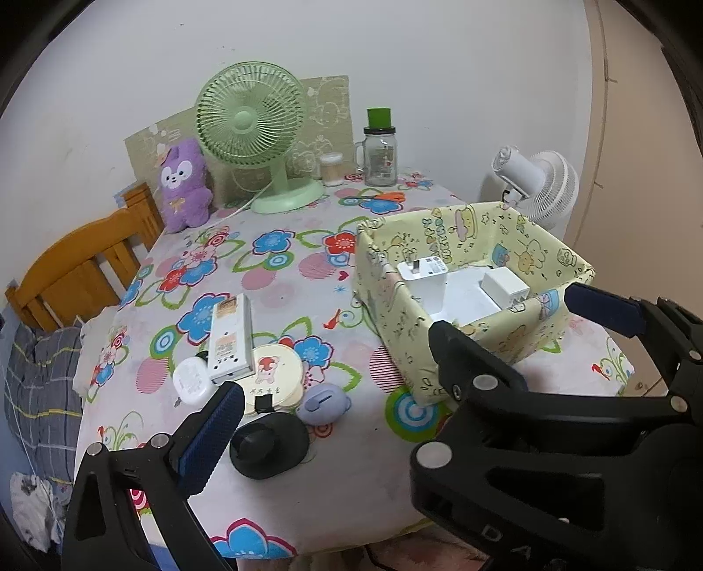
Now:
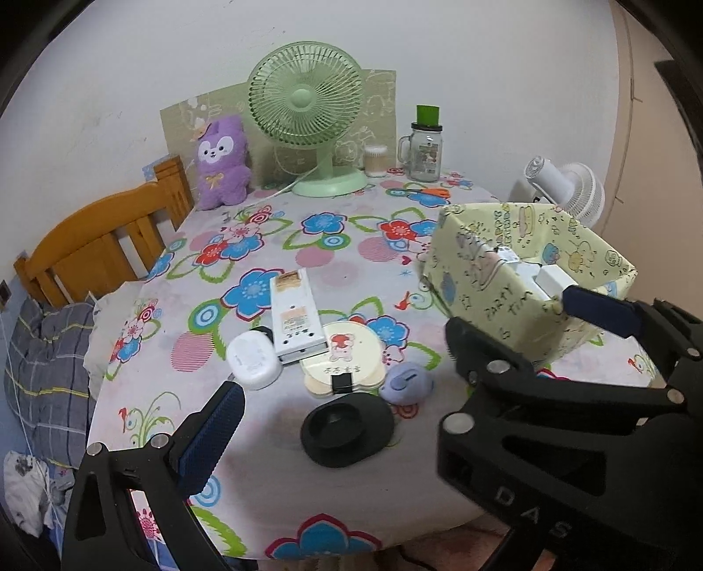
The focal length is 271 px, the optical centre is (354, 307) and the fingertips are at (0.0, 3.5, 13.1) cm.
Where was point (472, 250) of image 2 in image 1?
[377, 270]
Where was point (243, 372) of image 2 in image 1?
[185, 394]
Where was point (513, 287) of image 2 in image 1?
[408, 312]
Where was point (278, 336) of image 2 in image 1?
[211, 361]
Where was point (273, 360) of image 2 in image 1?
[207, 384]
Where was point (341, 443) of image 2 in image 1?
[256, 458]
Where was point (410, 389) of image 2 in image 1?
[323, 410]
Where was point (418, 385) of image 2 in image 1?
[331, 406]
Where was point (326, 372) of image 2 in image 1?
[251, 393]
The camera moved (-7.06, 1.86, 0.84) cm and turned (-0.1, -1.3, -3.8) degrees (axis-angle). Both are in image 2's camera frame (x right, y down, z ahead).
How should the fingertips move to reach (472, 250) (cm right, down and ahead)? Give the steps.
Same point in image 1: (377, 270)
Lens distortion: too large to triangulate
Depth ≈ 20.0 cm
Right of the camera ≈ 9.5 cm
Down from the camera ≈ -4.6 cm
From the fingertips = (right, down, depth) - fingertips = (9.5, -4.6, 20.0) - (0.0, 3.5, 13.1) = (9.5, -8.1, 6.9) cm
Between the fingers? no
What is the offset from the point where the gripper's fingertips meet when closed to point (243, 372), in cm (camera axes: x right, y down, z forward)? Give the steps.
Same point in image 1: (185, 394)
Lens distortion: too large to triangulate
Depth ≈ 20.9 cm
Right of the camera ≈ -9.3 cm
Down from the camera ≈ 5.5 cm
From the fingertips = (right, down, depth) - fingertips = (-9.3, 5.5, 20.9) - (0.0, 3.5, 13.1) = (-9.3, 2.0, 7.8) cm
Between the fingers? no
